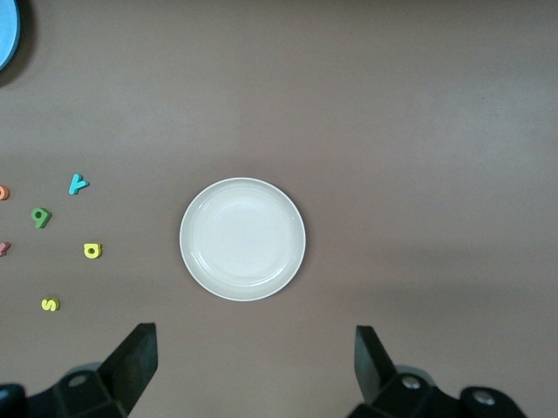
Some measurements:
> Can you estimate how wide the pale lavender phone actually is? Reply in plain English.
I can't find the pale lavender phone in this picture.
